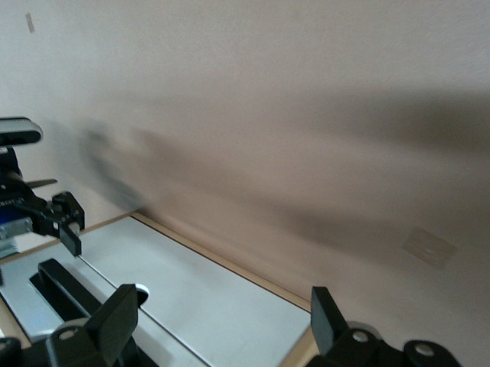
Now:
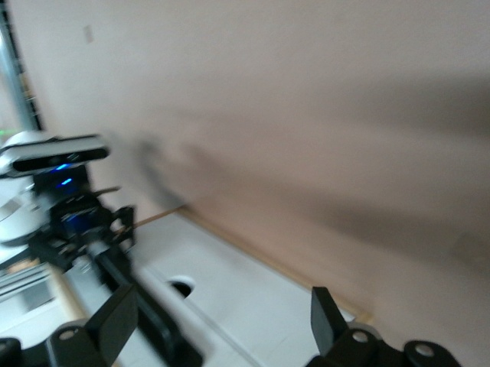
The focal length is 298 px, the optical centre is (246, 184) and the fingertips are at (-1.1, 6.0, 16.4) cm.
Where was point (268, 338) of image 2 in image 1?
[229, 343]
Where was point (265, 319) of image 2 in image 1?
[225, 324]
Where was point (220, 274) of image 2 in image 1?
[178, 279]
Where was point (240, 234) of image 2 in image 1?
[199, 237]
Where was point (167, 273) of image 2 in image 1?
[118, 279]
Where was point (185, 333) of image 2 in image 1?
[140, 343]
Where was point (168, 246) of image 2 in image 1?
[120, 251]
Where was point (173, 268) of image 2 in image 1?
[125, 274]
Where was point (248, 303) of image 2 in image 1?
[208, 308]
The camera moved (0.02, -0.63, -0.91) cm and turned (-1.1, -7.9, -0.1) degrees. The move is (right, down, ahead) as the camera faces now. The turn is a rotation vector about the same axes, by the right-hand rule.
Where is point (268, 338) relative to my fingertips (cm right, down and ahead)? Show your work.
Same point in image 1: (229, 343)
Lens distortion: small
Corrected for the turn = (229, 343) rotated by (1.1, 7.9, 0.1) degrees = (270, 336)
Disparity in x = 270 - 268 = 2 px, too small to triangulate
Estimated depth ≈ 26.0 cm
Right of the camera ≈ 1.9 cm
Down from the camera ≈ 13.6 cm
Offset = (right, down, depth) - fingertips = (1.9, 13.6, 26.0) - (-1.1, 6.0, 16.4) = (3.0, 7.6, 9.6) cm
Between the fingers? no
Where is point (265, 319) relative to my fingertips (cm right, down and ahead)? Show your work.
Same point in image 1: (225, 324)
Lens distortion: small
Corrected for the turn = (225, 324) rotated by (1.1, 7.9, 0.1) degrees = (266, 317)
Disparity in y = 317 - 319 = -2 px, too small to triangulate
Estimated depth ≈ 27.9 cm
Right of the camera ≈ 1.7 cm
Down from the camera ≈ 12.8 cm
Offset = (right, down, depth) - fingertips = (1.7, 12.8, 27.9) - (-1.1, 6.0, 16.4) = (2.8, 6.8, 11.5) cm
Between the fingers? no
